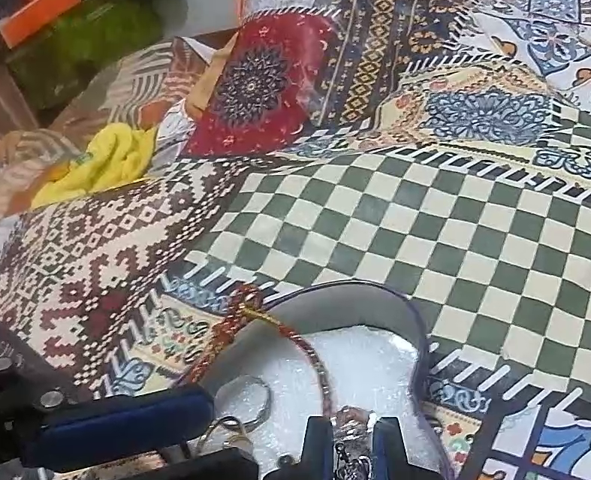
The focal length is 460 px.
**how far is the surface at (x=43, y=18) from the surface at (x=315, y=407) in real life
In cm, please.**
161.4 cm

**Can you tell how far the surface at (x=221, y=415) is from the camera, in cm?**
15.1 cm

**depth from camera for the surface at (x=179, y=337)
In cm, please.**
21.6 cm

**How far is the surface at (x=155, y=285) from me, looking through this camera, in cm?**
23.7 cm

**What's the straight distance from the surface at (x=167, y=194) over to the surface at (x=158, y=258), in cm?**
4.8 cm

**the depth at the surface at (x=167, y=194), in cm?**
28.9 cm

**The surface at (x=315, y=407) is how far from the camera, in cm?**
14.5 cm

